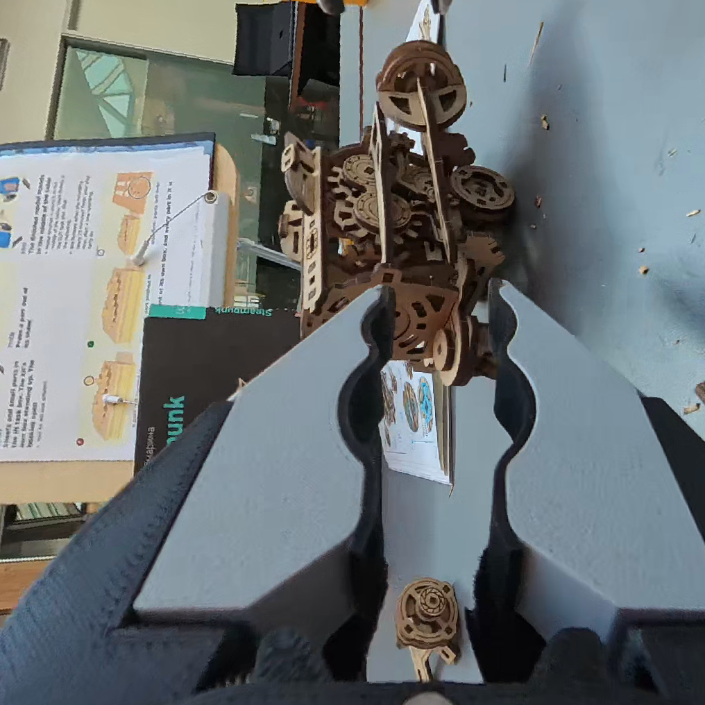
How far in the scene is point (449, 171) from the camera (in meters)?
0.214

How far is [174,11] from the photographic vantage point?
193.17 inches

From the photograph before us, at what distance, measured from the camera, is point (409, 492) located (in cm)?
35.6

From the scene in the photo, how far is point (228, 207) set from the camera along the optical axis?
1.783 ft

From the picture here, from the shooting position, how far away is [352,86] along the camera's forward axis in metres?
0.668

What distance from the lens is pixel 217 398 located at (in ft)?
1.393

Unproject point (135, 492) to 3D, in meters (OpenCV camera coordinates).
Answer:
(-0.029, 0.019, 0.085)

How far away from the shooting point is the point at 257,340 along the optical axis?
0.436m

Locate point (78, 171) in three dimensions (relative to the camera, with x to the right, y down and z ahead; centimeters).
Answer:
(-25.1, -17.7, 58.5)

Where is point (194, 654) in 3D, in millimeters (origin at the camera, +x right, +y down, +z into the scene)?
(-16, 32, 64)

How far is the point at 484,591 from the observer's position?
8.72 inches

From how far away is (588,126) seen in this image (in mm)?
158
